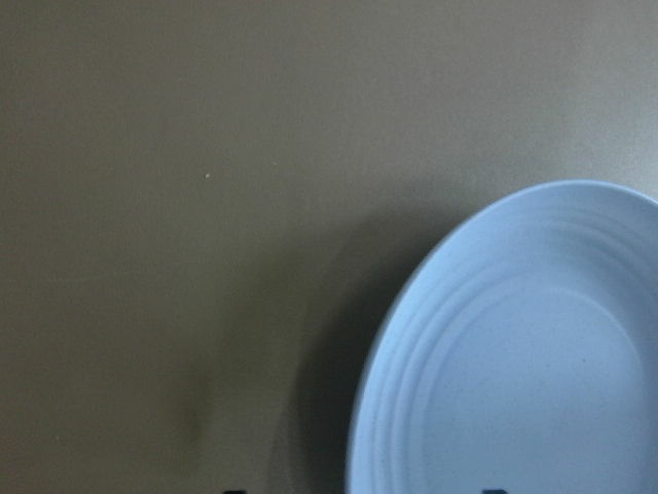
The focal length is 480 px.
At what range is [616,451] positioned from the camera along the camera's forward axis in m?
0.231

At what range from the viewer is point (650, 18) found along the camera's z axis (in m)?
0.267

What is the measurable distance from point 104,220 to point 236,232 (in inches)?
1.78

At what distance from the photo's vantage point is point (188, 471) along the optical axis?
6.58 inches

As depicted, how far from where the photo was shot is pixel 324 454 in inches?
7.25

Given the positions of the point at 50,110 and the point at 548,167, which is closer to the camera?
the point at 50,110

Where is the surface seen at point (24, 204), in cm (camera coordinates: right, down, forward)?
(-9.9, -1.5, 15.5)

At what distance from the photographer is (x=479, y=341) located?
20.7cm

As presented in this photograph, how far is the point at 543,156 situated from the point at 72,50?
0.206 metres

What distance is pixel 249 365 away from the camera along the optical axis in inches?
6.97

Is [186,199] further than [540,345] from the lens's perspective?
No

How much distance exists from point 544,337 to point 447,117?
11.0 centimetres

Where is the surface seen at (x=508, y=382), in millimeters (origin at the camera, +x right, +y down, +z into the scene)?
(79, 59, 212)

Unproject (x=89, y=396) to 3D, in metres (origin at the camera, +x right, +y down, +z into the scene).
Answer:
(-0.079, 0.049, 0.158)

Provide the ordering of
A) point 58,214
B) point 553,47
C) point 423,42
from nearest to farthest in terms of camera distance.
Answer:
point 58,214 → point 423,42 → point 553,47

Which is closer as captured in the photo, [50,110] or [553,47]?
[50,110]

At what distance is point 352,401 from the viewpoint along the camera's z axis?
190 mm

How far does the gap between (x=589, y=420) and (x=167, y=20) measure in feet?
0.827

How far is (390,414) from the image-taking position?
185 millimetres

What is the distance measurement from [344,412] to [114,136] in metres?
0.133

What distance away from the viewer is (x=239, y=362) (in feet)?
0.577

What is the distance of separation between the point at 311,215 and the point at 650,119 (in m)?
0.205

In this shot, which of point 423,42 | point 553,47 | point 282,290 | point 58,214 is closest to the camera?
point 58,214
